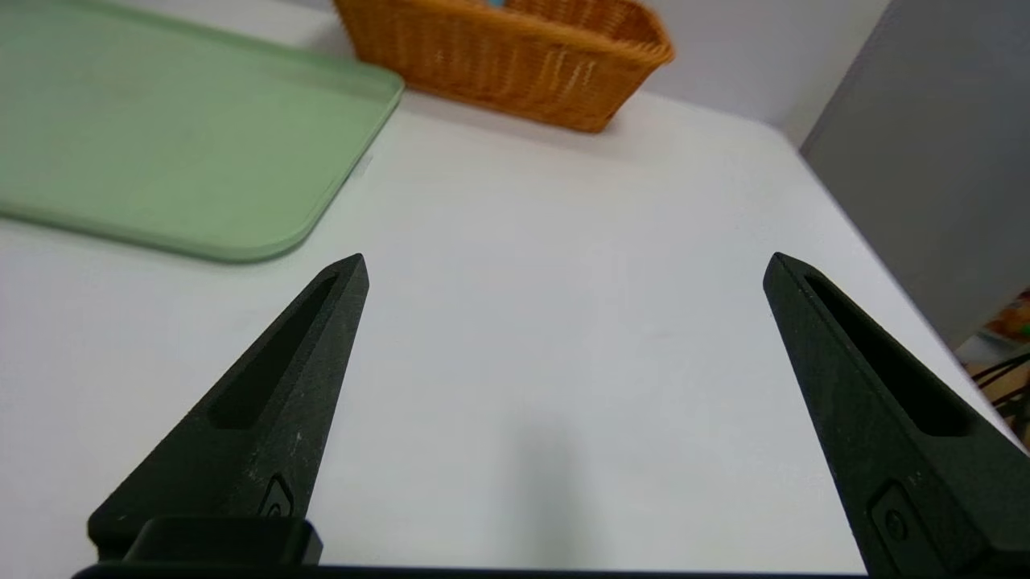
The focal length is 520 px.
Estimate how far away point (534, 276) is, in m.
0.297
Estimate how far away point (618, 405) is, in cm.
23.9
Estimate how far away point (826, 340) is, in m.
0.093
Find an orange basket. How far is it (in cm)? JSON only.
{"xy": [549, 61], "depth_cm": 41.3}
